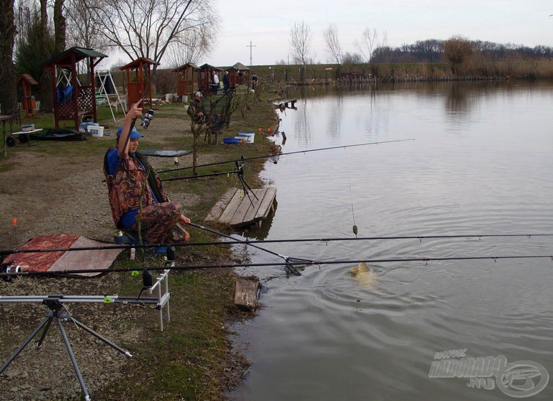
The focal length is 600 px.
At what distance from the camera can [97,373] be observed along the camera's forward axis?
3775 millimetres

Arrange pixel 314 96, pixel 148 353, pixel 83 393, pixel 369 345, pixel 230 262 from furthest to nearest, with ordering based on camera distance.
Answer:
pixel 314 96 > pixel 230 262 > pixel 369 345 > pixel 148 353 > pixel 83 393

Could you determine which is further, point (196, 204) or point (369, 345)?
point (196, 204)

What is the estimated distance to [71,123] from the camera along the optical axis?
1802 centimetres

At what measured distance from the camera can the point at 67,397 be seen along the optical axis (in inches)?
138

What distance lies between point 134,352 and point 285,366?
1.12m

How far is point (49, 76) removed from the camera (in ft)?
64.7

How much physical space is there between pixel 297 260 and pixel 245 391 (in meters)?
1.89

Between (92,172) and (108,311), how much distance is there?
6220 millimetres

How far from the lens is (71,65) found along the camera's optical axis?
15.2 meters

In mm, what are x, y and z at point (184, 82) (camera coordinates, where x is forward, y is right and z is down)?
(30688, -4730, -6087)

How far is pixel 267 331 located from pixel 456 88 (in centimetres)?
4640

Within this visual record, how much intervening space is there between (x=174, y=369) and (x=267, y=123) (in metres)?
17.9

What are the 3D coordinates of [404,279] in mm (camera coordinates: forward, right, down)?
(6160, 1322, 820)

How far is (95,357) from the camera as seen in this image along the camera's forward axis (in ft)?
13.0

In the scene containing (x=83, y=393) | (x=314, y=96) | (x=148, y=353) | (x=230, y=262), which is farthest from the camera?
(x=314, y=96)

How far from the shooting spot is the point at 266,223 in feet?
27.5

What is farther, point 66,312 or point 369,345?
point 369,345

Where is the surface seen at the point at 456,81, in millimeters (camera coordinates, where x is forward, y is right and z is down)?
(62406, 18858, -12437)

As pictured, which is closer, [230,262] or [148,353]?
[148,353]

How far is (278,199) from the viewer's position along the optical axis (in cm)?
987

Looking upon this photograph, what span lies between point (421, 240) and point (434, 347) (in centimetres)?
270

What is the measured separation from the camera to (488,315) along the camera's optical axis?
5.36 metres
